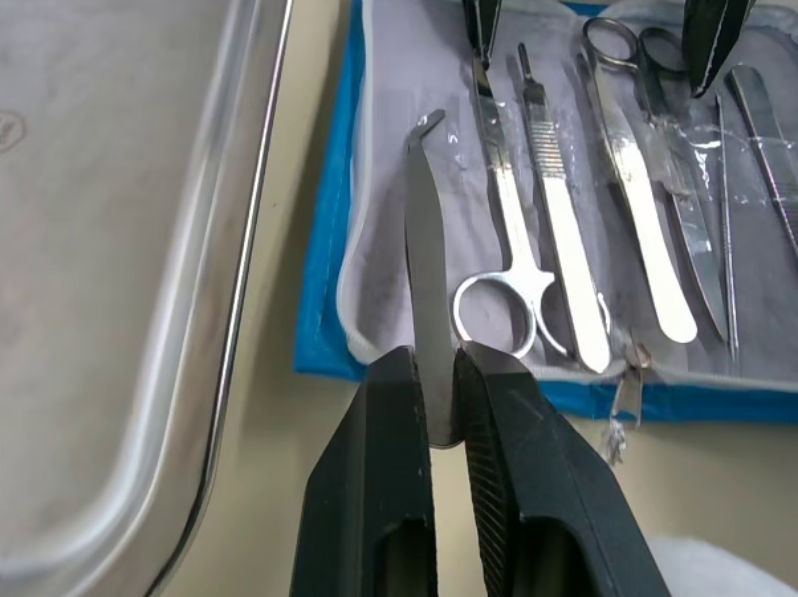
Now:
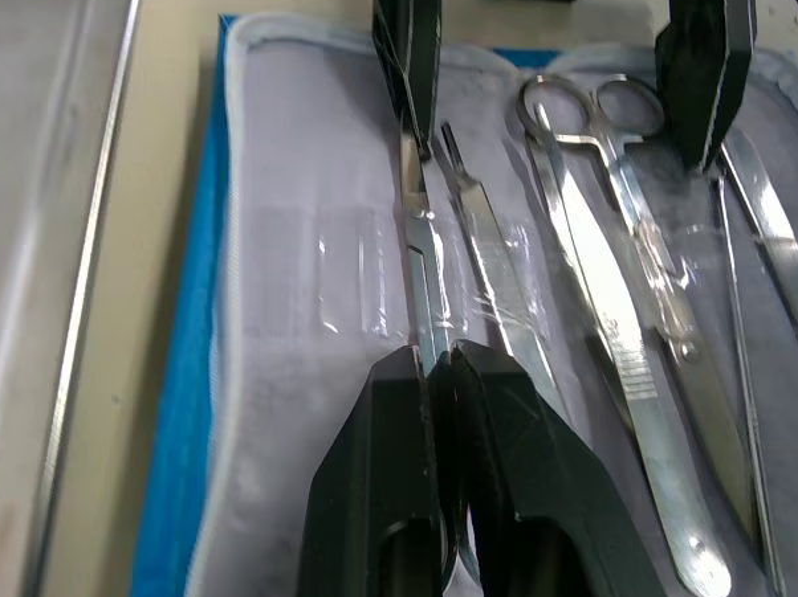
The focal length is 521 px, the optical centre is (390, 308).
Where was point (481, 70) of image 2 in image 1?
[547, 15]
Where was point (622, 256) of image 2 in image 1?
[642, 139]
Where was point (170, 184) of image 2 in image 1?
[317, 72]
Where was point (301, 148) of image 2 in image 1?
[411, 55]
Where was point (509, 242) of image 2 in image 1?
[557, 125]
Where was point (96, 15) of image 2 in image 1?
out of view
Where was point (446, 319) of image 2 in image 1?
[508, 163]
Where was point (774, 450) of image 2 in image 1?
[743, 270]
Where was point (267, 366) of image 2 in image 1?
[382, 180]
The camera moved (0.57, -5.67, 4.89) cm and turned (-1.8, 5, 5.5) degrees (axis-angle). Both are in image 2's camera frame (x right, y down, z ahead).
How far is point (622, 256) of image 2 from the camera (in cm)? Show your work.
In image 1: (642, 139)
Lens distortion: small
Corrected for the turn = (642, 139) rotated by (1.8, -5, -5.5) degrees = (573, 106)
Disparity in y = 106 - 256 = -150 px
Pixels from centre = 106 - 308 = -202 px
Depth = (focal length × move down - pixels from centre × move ahead) / disparity = (521 × (-5.67) - (-202) × 4.89) / (-150) = (-2954.07 - (-987.78)) / (-150) = -1966.29 / (-150) = 13.1 cm
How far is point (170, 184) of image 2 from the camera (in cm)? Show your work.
In image 1: (317, 72)
Lens distortion: small
Corrected for the turn = (317, 72) rotated by (1.8, -5, -5.5) degrees = (245, 58)
Disparity in y = 58 - 184 = -126 px
Pixels from centre = 58 - 308 = -250 px
Depth = (focal length × move down - pixels from centre × move ahead) / disparity = (521 × (-5.67) - (-250) × 4.89) / (-126) = (-2954.07 - (-1222.5)) / (-126) = -1731.57 / (-126) = 13.7 cm
